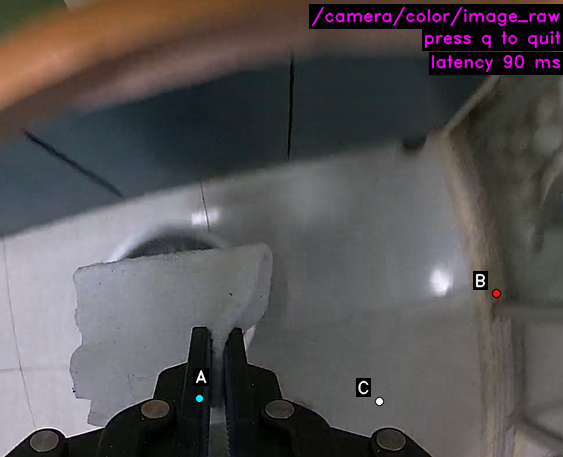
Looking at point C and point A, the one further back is point C.
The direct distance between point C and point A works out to 29 inches.
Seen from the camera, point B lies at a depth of 28 inches.
